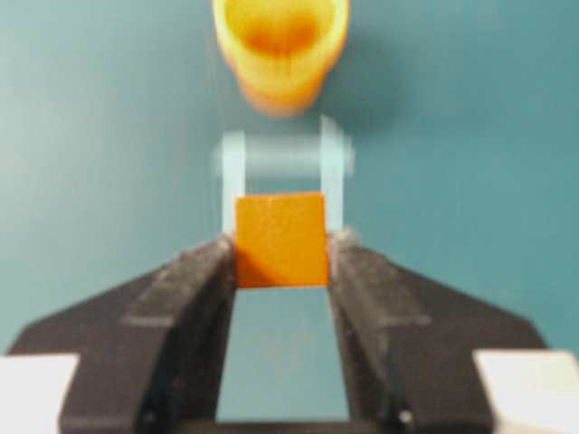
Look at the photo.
I'd like the distance from the camera to the small orange cube at [281, 240]. Give it in inches. Answer: 6.1
I'd like the distance from the camera to pixel [253, 209]. Give it in inches. Answer: 6.1
I'd like the distance from the camera to pixel [426, 342]. Give it in inches. Answer: 3.3
I'd like the distance from the camera to pixel [264, 150]. Give it in inches. Answer: 12.0
